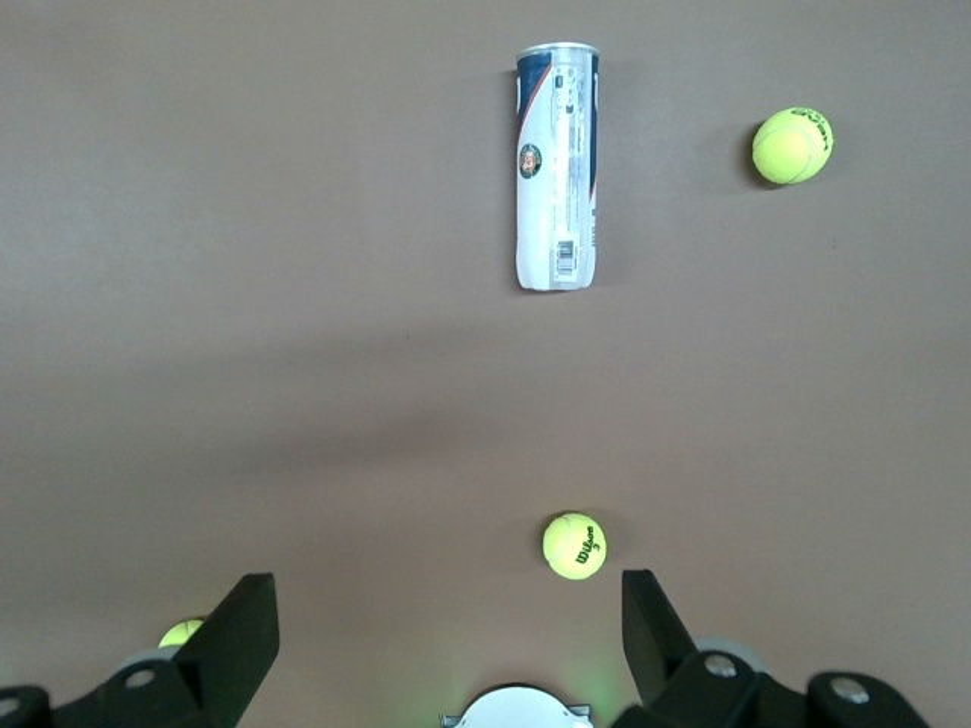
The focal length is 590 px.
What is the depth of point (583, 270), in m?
0.54
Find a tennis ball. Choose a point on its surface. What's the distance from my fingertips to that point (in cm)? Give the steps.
Where the fingertips would meet: pixel (450, 580), depth ≈ 16.4 cm
Tennis ball: pixel (794, 140), depth ≈ 51.5 cm
Forward = object depth − fingertip depth = 51.5 − 16.4 = 35.1 cm
Right of the fingertips ≈ 28.1 cm
Down from the fingertips ≈ -26.0 cm
Distance = √(forward² + right² + down²) = √(35.1² + 28.1² + (-26.0)²) = 51.9 cm
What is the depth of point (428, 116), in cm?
57.1
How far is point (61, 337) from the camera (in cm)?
62.5
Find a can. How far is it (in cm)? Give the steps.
Pixel: (557, 76)
Opposite edges: (556, 289), (558, 43)
Apparent span = √((558 − 556)² + (289 − 43)²) = 246 px
True span ≈ 20.9 cm
Depth = focal length × true span ÷ apparent span = 590 × 20.9 ÷ 246 = 50.1 cm
